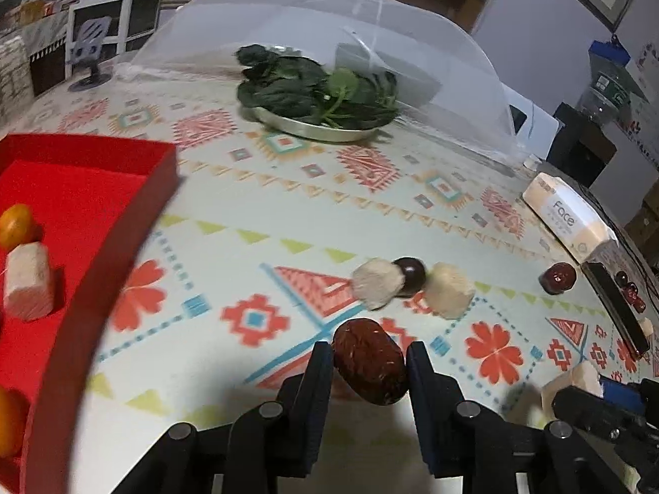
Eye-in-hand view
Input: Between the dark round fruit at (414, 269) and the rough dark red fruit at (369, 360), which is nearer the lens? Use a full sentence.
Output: When the rough dark red fruit at (369, 360) and the dark round fruit at (414, 269) are compared by distance to the camera, the closer is the rough dark red fruit.
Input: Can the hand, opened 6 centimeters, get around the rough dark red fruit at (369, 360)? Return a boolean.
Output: true
